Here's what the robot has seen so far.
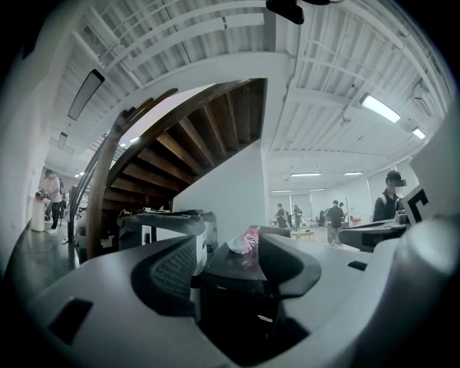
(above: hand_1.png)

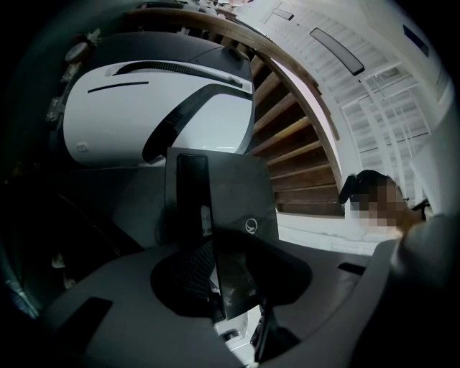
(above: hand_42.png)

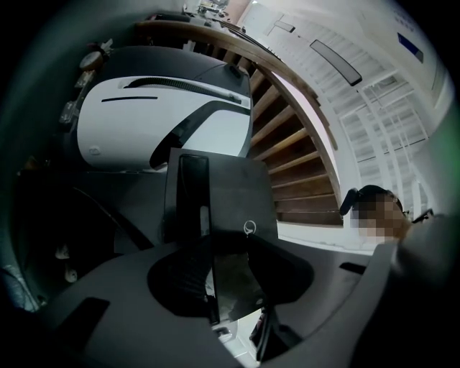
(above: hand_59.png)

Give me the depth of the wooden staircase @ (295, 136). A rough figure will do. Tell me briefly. Maybe 1.1 metres.
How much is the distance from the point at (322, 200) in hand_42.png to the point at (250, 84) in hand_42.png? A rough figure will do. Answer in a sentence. The distance is about 1.7 metres.
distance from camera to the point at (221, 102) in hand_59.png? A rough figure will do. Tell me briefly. Depth: 0.4 metres.
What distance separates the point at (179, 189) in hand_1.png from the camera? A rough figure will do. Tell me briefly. Roughly 2.1 metres.
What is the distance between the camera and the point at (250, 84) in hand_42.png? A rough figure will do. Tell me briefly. Around 0.4 metres.
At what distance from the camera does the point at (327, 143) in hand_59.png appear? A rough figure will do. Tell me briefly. Depth: 1.1 metres.
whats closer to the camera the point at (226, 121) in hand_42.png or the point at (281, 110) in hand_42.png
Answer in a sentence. It looks like the point at (226, 121) in hand_42.png is nearer.
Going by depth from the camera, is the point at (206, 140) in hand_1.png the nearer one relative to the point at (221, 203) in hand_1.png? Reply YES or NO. YES.
